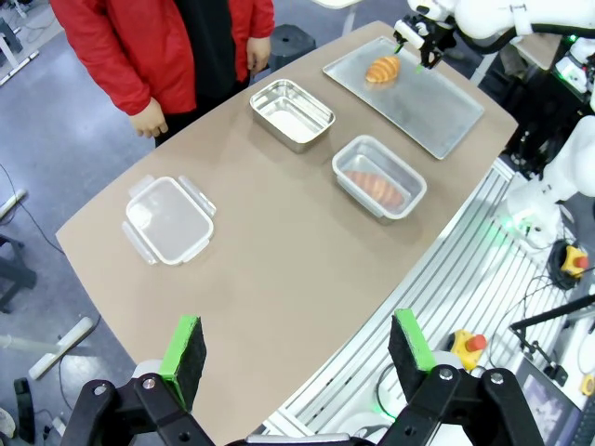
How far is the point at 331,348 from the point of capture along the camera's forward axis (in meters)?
0.60

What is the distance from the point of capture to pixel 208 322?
599 mm

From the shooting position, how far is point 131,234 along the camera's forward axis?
649 mm

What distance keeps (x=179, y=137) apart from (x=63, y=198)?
1.39 m

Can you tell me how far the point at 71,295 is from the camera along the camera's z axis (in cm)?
144.2

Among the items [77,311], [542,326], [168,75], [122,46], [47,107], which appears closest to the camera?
[122,46]

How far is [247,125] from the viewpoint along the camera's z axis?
2.549ft

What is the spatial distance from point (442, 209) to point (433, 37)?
0.41m

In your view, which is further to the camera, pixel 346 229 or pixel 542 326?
pixel 542 326

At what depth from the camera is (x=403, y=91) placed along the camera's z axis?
87.1cm

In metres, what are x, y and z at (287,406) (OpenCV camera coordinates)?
(-0.021, 0.394, 0.674)

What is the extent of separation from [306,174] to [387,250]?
0.789 ft

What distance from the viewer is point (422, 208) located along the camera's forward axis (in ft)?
2.39

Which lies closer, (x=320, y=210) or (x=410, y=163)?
(x=320, y=210)

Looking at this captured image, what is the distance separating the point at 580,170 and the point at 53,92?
3.02 metres

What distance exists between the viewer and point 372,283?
652mm

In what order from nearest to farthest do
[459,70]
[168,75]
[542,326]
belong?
1. [168,75]
2. [542,326]
3. [459,70]

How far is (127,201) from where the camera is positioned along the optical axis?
0.68 meters

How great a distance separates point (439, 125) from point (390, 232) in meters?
0.37

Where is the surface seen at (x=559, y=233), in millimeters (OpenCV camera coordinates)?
(863, 18, 877)

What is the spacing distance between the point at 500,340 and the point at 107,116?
2.33 metres

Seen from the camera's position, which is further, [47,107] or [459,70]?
[459,70]

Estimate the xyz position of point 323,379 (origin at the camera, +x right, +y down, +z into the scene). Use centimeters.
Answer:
(5.7, 33.8, 70.1)
